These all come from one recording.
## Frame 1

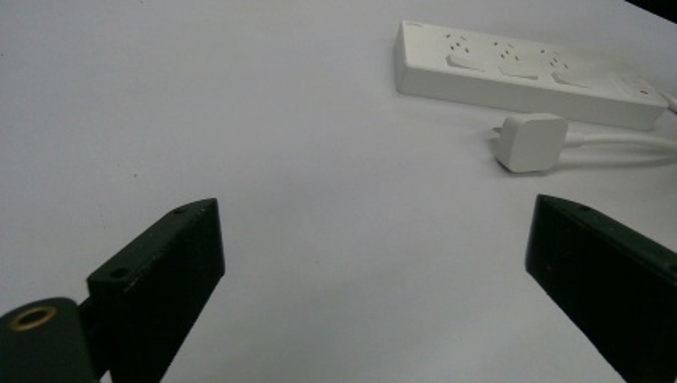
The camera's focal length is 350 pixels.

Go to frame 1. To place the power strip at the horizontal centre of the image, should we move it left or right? Left.
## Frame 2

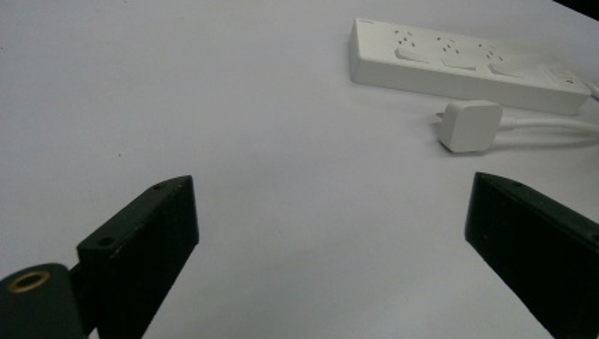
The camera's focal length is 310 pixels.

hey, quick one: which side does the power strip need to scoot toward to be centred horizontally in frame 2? Left.
